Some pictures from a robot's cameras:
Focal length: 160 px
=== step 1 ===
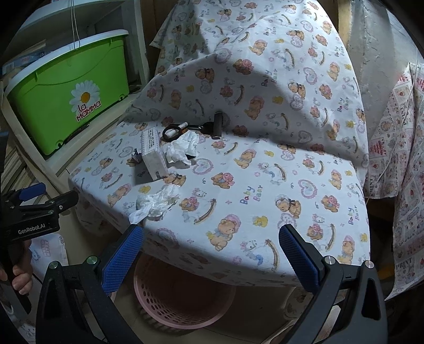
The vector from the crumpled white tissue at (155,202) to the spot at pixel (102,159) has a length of 19.0 centimeters.
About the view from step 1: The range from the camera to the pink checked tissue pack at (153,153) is 20.8 centimeters.
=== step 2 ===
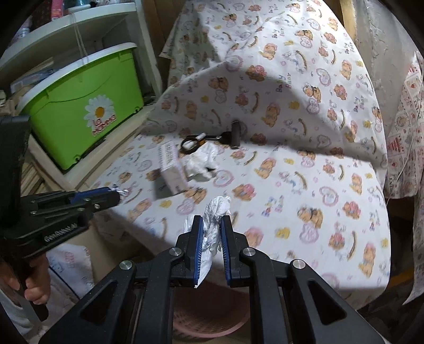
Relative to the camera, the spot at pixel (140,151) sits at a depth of 36.8 centimeters.
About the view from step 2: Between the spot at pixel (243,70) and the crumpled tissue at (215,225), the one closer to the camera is the crumpled tissue at (215,225).
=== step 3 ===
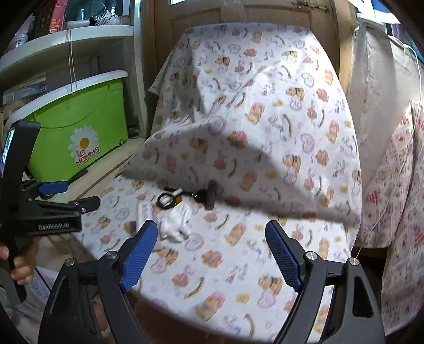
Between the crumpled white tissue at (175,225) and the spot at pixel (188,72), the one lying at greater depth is the spot at pixel (188,72).
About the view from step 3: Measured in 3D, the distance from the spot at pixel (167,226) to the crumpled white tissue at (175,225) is 1.3 centimeters.
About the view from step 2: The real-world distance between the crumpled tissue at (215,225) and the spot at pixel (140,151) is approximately 32.0 centimeters.
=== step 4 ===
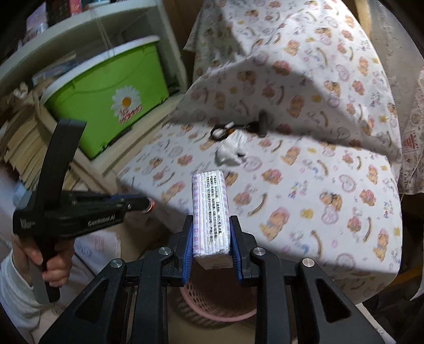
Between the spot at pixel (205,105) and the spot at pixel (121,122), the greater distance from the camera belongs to the spot at pixel (121,122).
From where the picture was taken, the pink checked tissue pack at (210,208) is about 11.5 centimeters away.
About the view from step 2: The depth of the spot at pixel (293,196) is 20.6 centimeters.
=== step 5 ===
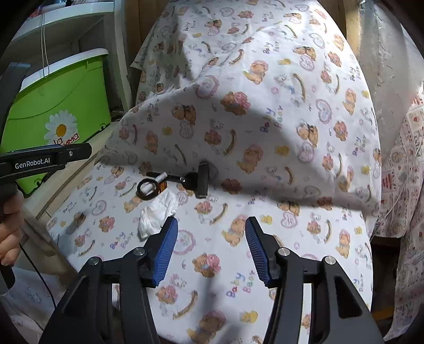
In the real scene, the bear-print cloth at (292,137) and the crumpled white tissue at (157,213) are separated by 19.7 centimeters, point to point.
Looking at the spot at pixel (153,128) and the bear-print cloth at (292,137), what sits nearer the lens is the bear-print cloth at (292,137).
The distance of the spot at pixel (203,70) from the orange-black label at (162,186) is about 20.5 centimeters.
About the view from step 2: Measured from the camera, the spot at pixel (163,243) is 20.2 centimeters away.
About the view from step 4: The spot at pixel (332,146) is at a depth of 24.7 centimeters.
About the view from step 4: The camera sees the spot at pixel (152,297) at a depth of 4.5 centimeters.
